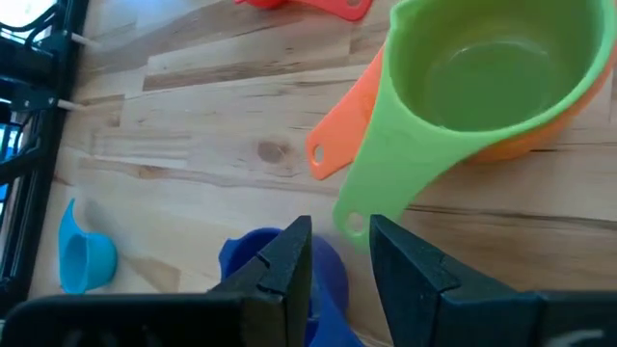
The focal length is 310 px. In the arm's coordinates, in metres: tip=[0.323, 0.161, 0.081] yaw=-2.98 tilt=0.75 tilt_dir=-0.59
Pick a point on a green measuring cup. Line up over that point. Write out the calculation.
Green measuring cup: pixel (494, 62)
Spot straight below the gripper: (420, 222)
Offset right in the picture ≈ 0.044 m
Offset up in the picture ≈ 0.084 m
Picture right, in the arm's axes = (cos(yaw), sin(yaw)) = (cos(-2.98), sin(-2.98)) = (-0.987, -0.161)
Picture up, in the arm's axes = (-sin(yaw), cos(yaw)) = (0.161, -0.987)
Move = offset right * picture right + offset up * picture up = 0.044 * (-0.987, -0.161) + 0.084 * (0.161, -0.987) = (-0.030, -0.090) m
Goal = tip + move = (0.323, 0.161) + (-0.030, -0.090) = (0.293, 0.071) m
Length of the move = sqrt((-0.030)^2 + (-0.090)^2) = 0.095 m
Lined up before the move (within 0.02 m)? 0.095 >= 0.02, so no
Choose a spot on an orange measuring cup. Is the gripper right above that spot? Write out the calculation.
Orange measuring cup: pixel (354, 107)
Spot straight below the gripper: (420, 222)
Offset right in the picture ≈ -0.015 m
Offset up in the picture ≈ 0.057 m
Picture right, in the arm's axes = (cos(yaw), sin(yaw)) = (cos(-2.98), sin(-2.98)) = (-0.987, -0.161)
Picture up, in the arm's axes = (-sin(yaw), cos(yaw)) = (0.161, -0.987)
Move = offset right * picture right + offset up * picture up = -0.015 * (-0.987, -0.161) + 0.057 * (0.161, -0.987) = (0.024, -0.054) m
Goal = tip + move = (0.323, 0.161) + (0.024, -0.054) = (0.347, 0.107) m
Length of the move = sqrt(0.024^2 + (-0.054)^2) = 0.059 m
Lined up (within 0.02 m)? 0.059 >= 0.02, so no
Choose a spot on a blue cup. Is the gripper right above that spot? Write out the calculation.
Blue cup: pixel (87, 249)
Spot straight below the gripper: (420, 222)
Offset right in the picture ≈ -0.340 m
Offset up in the picture ≈ -0.035 m
Picture right, in the arm's axes = (cos(yaw), sin(yaw)) = (cos(-2.98), sin(-2.98)) = (-0.987, -0.161)
Picture up, in the arm's axes = (-sin(yaw), cos(yaw)) = (0.161, -0.987)
Move = offset right * picture right + offset up * picture up = -0.340 * (-0.987, -0.161) + (-0.035) * (0.161, -0.987) = (0.330, 0.089) m
Goal = tip + move = (0.323, 0.161) + (0.330, 0.089) = (0.653, 0.250) m
Length of the move = sqrt(0.330^2 + 0.089^2) = 0.342 m
Lined up (within 0.02 m)? 0.342 >= 0.02, so no
